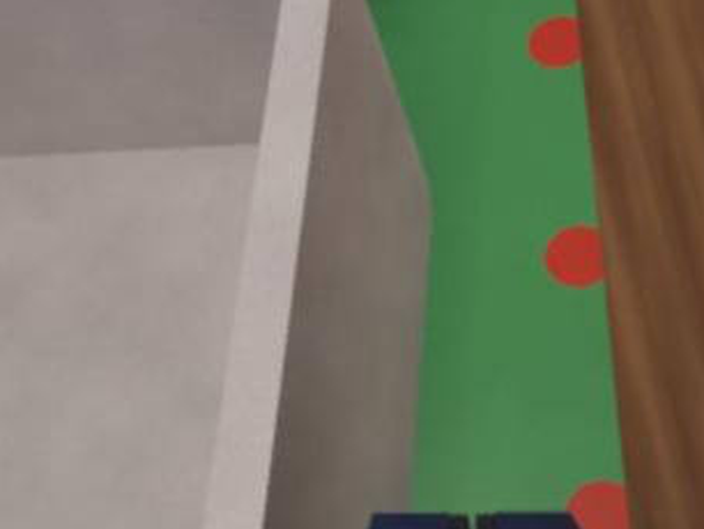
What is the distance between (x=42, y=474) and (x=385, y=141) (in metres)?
0.112

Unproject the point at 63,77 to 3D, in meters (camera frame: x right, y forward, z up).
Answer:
(-0.066, 0.224, 0.043)

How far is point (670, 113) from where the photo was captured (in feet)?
0.716

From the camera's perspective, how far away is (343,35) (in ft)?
0.498

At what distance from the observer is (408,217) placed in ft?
0.644

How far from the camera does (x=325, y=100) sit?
0.141 metres

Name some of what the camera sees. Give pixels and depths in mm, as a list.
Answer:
- bin (10,353): 232 mm

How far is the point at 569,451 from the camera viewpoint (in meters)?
0.189

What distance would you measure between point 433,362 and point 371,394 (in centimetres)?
4.5

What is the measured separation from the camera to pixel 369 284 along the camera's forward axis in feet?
0.537

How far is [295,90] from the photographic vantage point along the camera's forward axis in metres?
0.139

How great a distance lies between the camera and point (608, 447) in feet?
0.615

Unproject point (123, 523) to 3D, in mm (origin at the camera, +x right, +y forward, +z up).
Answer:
(-51, 204, -58)
